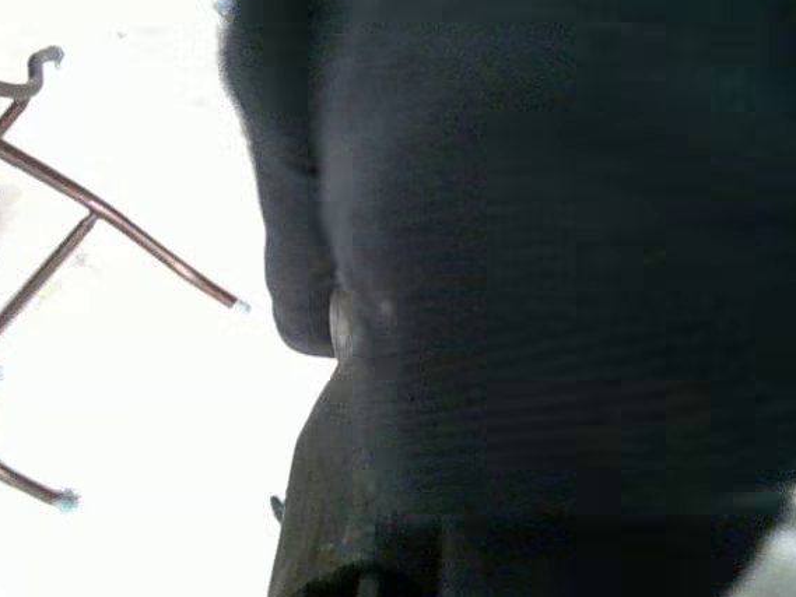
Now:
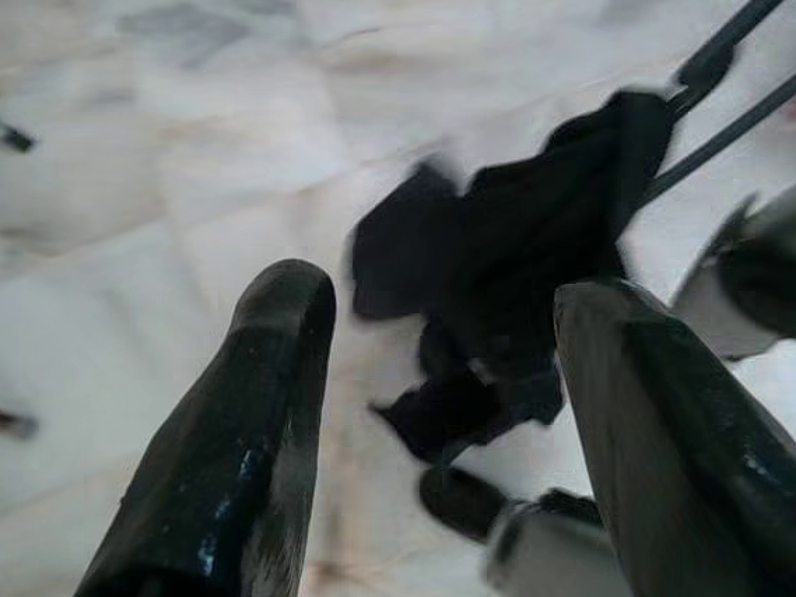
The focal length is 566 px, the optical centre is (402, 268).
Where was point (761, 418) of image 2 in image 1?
on the gripper
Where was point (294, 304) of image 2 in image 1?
on the gripper
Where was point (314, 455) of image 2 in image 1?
on the gripper
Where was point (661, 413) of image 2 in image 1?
on the gripper
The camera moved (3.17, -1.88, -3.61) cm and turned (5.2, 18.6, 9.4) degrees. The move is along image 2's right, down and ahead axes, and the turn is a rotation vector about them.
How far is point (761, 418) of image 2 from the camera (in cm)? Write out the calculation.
In image 1: it moves with the camera, so can't triangulate
Depth by eye: about 6.1 cm
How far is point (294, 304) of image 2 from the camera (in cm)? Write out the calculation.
In image 1: it moves with the camera, so can't triangulate
Depth by eye: about 8.1 cm
